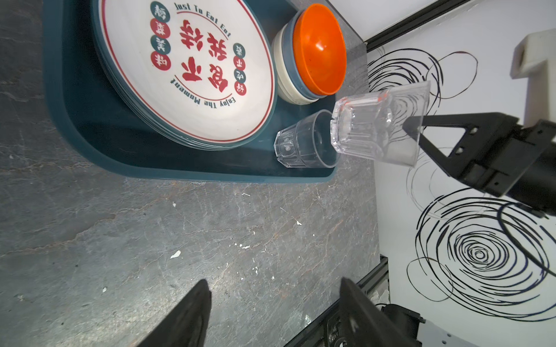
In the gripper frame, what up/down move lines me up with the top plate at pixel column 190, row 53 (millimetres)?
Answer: up 106
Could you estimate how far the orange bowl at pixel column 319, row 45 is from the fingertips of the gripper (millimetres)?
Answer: 336
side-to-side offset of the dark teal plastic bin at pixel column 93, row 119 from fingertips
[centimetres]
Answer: left 16.6
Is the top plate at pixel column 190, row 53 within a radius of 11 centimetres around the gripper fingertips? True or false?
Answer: False.
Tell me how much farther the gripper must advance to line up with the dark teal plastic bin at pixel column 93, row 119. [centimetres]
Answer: 12.2
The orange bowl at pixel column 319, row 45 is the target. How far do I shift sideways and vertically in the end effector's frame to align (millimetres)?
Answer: right 74, then up 124
